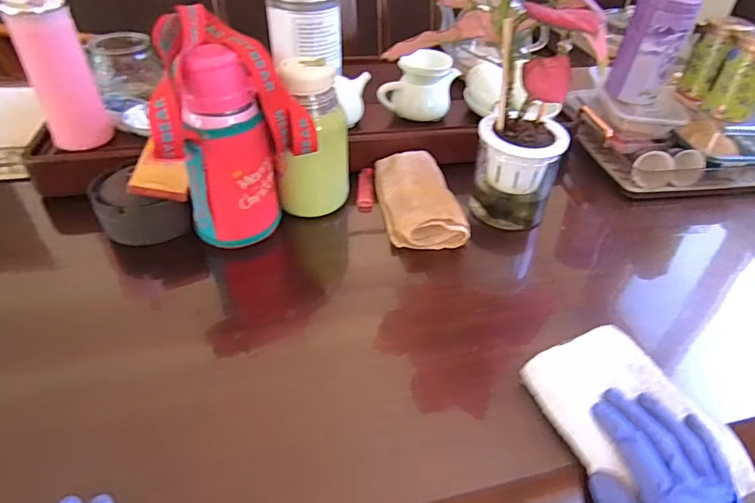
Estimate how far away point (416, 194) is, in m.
0.598
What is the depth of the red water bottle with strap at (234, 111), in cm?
51.7
